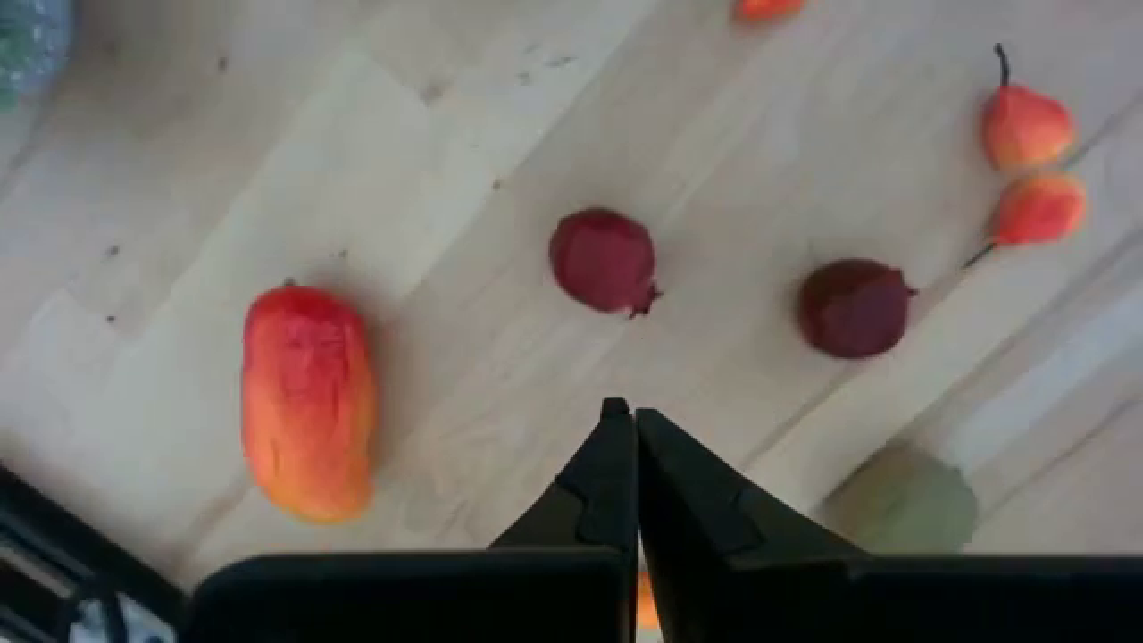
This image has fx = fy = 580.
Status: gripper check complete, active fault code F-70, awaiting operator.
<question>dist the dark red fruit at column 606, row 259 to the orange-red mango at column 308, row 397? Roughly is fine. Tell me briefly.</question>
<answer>Just about 15 cm.</answer>
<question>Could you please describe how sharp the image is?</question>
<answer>The image is rather soft and slightly blurry, with little fine detail.</answer>
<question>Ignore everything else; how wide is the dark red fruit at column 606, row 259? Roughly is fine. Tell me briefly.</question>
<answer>Best guess: 5 cm.</answer>
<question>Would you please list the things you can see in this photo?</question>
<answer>I can see a red-and-orange mango-like fruit, two dark red round fruits, two small red-orange pear-shaped fruits, a dull green roundish item, parts of other orange items, part of a clear-looking item in a corner, and a black gripper.</answer>
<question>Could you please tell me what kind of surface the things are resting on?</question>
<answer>They are resting on a pale, wood-look surface with diagonal plank lines.</answer>
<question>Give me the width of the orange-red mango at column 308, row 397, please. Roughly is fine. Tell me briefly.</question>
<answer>Maybe 6 cm.</answer>
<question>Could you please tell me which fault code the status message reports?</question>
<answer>The status message reports fault code F-70.</answer>
